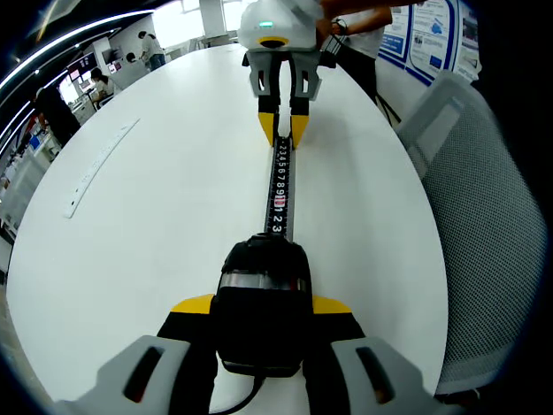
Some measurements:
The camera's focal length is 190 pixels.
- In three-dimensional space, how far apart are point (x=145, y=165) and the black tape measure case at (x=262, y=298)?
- 277 mm
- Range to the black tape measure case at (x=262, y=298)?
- 67 mm
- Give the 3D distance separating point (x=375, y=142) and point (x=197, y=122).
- 306 mm
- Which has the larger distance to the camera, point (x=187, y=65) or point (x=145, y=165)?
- point (x=187, y=65)
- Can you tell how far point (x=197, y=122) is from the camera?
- 289 mm
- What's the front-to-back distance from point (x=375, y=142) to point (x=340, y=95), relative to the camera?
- 102 mm
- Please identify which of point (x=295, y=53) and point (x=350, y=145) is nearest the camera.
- point (x=295, y=53)
